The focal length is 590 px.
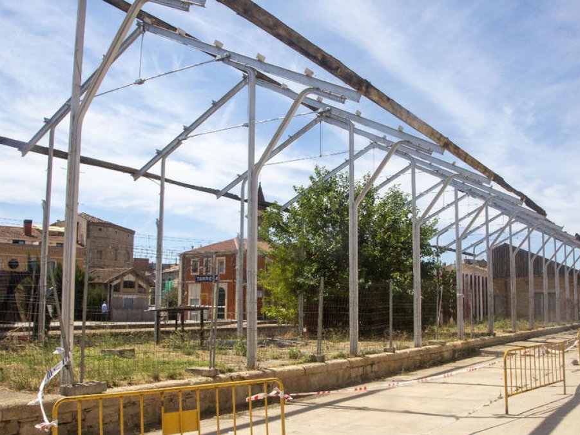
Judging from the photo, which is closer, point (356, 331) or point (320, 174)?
point (356, 331)

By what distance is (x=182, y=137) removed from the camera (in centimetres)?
1530

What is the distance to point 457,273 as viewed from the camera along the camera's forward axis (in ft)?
61.5

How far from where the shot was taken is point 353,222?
1347 centimetres

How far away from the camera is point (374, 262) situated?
20.5 meters

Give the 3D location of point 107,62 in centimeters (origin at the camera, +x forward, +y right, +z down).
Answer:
(796, -240, -205)

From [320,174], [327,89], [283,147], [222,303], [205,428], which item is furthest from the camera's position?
[222,303]

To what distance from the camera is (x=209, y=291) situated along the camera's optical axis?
34166 millimetres

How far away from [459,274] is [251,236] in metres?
10.1

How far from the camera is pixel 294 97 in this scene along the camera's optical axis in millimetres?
12757

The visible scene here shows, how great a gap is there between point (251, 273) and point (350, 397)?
9.41ft

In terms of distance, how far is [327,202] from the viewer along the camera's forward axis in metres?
20.8

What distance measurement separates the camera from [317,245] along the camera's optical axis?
2009 centimetres

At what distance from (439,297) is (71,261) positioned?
15.5m

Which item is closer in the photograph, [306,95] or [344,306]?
[306,95]

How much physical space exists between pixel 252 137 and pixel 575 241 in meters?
30.0

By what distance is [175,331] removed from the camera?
1646 cm

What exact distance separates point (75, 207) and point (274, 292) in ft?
44.5

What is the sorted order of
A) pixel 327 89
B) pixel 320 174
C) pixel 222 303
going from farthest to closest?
pixel 222 303 → pixel 320 174 → pixel 327 89

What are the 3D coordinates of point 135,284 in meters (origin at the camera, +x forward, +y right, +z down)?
(35.65, -9.15, 3.97)

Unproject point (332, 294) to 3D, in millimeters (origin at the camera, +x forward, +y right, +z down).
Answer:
(19513, 1423, 2555)

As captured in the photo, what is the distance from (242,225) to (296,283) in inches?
158

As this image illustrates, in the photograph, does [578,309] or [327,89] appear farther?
[578,309]
